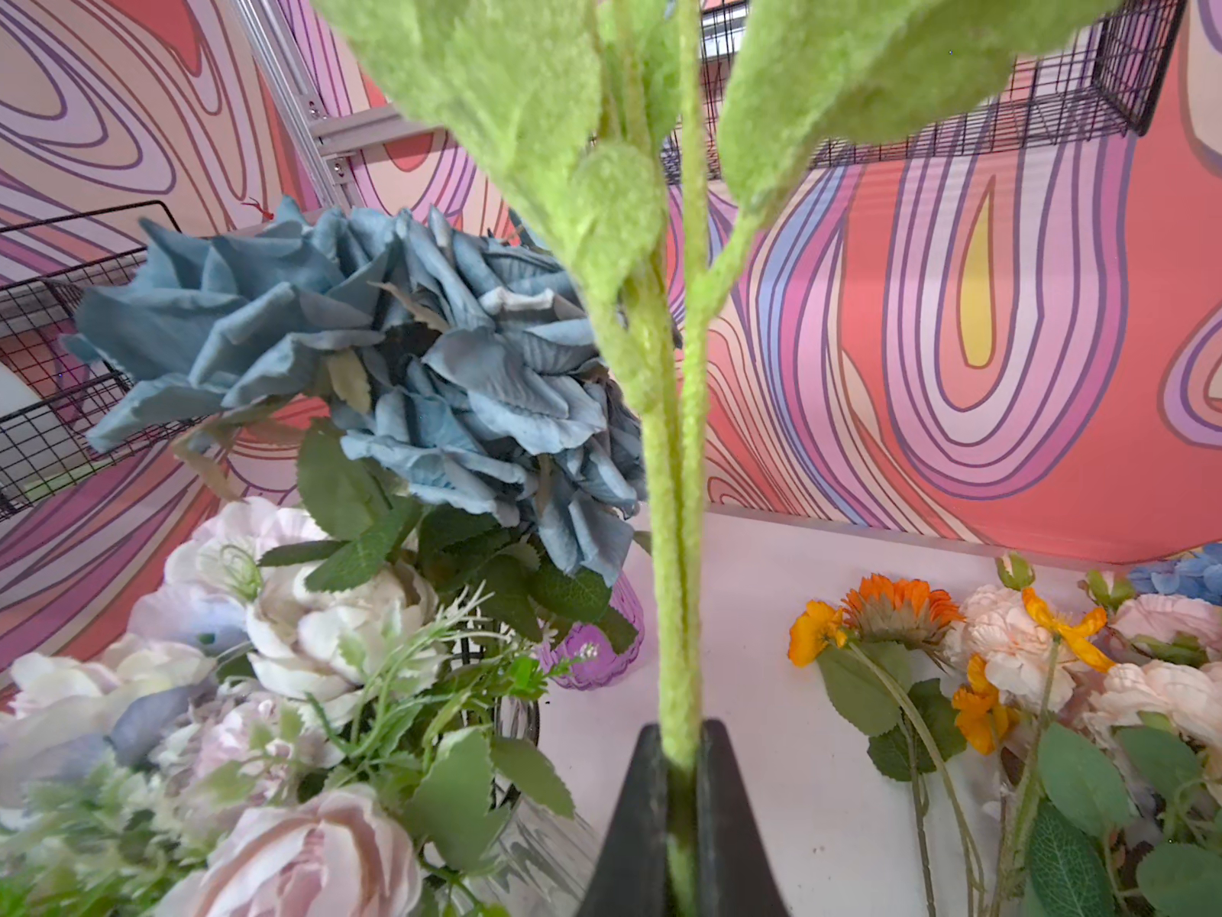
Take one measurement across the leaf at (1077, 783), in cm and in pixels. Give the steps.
Actual size ≈ 3.6 cm
Opposite edges: (1054, 804), (1107, 758)
Apparent size = √((1107 − 1054)² + (804 − 758)²) = 70 px
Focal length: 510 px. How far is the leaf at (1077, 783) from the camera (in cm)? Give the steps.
Depth = focal length × actual size ÷ apparent size = 510 × 3.6 ÷ 70 = 26.2 cm
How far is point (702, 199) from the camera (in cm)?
7.7
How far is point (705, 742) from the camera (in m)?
0.084
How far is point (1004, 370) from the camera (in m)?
0.471
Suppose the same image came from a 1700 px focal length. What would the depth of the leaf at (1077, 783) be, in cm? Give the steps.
Depth = focal length × actual size ÷ apparent size = 1700 × 3.6 ÷ 70 = 87.4 cm
